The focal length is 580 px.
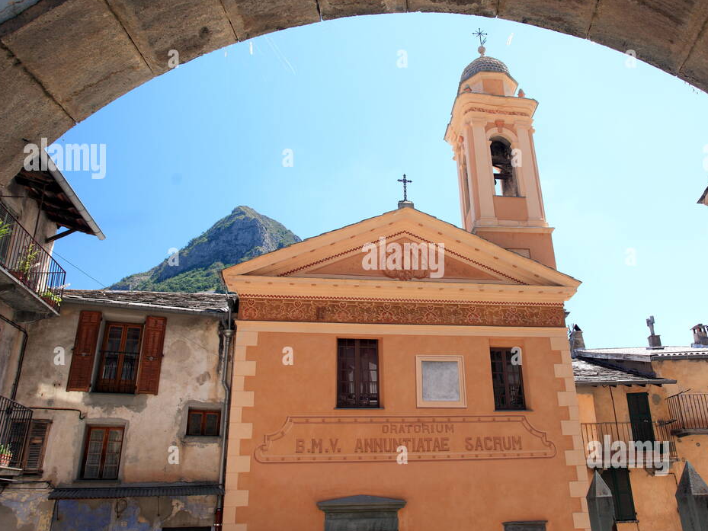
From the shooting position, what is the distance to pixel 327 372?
13.5 meters

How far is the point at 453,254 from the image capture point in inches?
607

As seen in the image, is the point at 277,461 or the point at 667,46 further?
the point at 277,461

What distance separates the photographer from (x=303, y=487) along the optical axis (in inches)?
486

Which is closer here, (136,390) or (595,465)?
(136,390)

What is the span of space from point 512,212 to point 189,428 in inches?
445

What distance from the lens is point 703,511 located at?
458 centimetres

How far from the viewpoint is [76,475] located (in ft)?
44.3

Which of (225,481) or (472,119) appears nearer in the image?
(225,481)

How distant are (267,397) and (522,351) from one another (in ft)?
21.4

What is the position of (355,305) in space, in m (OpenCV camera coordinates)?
(0.06, 1.03, 14.41)

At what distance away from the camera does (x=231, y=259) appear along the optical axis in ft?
249

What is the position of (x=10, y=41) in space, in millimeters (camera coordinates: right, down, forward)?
(-1119, -730, 2030)

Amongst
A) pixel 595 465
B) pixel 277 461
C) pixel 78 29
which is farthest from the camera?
pixel 595 465

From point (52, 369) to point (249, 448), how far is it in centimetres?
539

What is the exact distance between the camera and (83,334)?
14.6 m

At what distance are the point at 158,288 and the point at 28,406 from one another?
137 feet

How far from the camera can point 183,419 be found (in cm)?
1424

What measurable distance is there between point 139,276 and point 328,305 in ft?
197

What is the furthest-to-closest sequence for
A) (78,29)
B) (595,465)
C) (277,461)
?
(595,465)
(277,461)
(78,29)

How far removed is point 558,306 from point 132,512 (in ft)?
38.0

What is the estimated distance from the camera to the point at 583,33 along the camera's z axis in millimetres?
2471

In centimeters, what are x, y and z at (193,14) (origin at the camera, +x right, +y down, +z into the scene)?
(-62, -98, 238)
